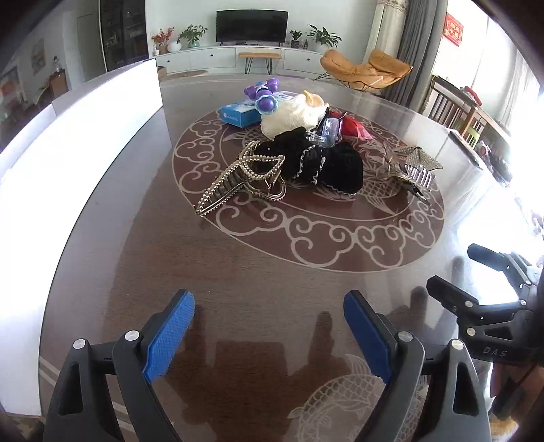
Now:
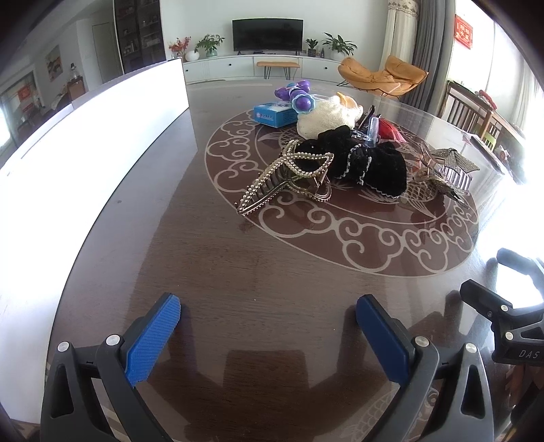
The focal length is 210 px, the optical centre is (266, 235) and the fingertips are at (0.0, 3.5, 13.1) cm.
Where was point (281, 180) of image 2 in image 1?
[239, 181]
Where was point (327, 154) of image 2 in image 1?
[279, 156]
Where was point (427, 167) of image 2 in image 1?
[389, 165]
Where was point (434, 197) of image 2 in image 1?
[396, 193]
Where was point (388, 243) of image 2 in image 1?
[338, 239]
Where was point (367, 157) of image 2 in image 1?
[321, 157]
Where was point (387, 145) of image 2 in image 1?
[344, 144]
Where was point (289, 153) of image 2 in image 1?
[245, 156]
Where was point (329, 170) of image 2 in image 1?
[283, 171]
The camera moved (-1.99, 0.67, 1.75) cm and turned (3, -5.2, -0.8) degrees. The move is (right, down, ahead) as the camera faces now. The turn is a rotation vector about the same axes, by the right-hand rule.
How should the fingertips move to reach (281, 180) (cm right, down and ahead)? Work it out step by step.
Match in image 1: (239, 181)
Lens distortion: too large to triangulate
Depth by eye ≈ 16.8 cm
Right of the camera = (x − centre x) × depth / focal length = (281 − 266) × 16.8 / 210 = 1.2 cm
Down from the camera = (y − centre y) × depth / focal length = (180 − 235) × 16.8 / 210 = -4.4 cm
From the fingertips = (right, down, depth) − fingertips = (1.2, -4.4, 16.8) − (0.0, 3.5, 13.1) = (1.2, -7.9, 3.7) cm
Is that point where the fingertips would close? no
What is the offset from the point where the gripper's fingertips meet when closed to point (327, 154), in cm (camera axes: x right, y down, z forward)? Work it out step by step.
Match in image 1: (279, 156)
Lens distortion: too large to triangulate
Depth by eye ≈ 14.7 cm
Right of the camera ≈ 4.6 cm
Down from the camera ≈ -6.2 cm
From the fingertips = (right, down, depth) − fingertips = (4.6, -6.2, 14.7) − (0.0, 3.5, 13.1) = (4.6, -9.7, 1.6) cm
Is that point where the fingertips would close? no
